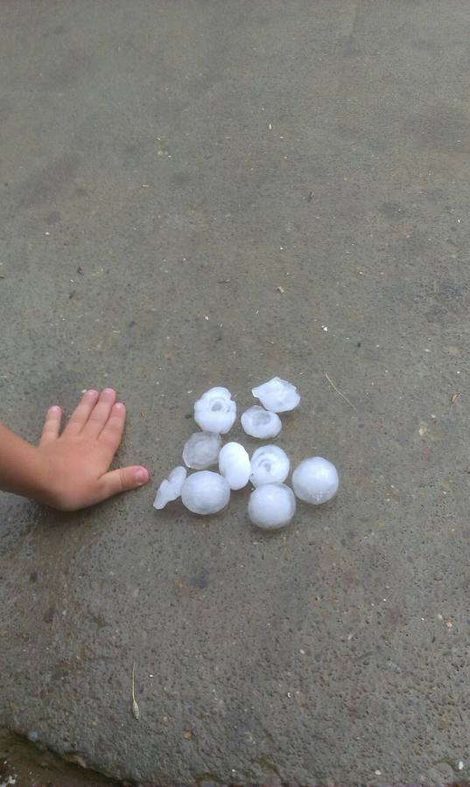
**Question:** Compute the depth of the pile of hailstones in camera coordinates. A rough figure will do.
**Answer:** around 0.97 m

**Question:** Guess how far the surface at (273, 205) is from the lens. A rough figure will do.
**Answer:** around 1.23 m

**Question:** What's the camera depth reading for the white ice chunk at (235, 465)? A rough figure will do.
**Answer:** around 0.97 m

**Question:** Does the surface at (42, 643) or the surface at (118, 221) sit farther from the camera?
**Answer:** the surface at (118, 221)

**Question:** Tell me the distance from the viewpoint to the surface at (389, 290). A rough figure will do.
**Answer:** around 1.12 m

